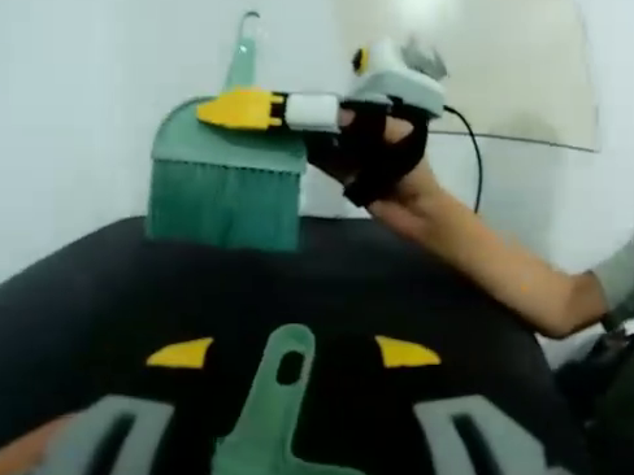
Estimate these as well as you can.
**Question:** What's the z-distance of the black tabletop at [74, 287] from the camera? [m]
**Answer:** Roughly 0.244 metres.

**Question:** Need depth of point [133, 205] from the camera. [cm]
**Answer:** Roughly 55.1 centimetres.

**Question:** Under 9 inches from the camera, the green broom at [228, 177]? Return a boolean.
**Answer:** true

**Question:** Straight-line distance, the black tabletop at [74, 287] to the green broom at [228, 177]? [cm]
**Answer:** About 27.9 centimetres, straight-line.

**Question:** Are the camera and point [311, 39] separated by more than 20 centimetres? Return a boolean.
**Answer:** true

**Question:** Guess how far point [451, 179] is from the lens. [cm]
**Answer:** Roughly 42.2 centimetres.

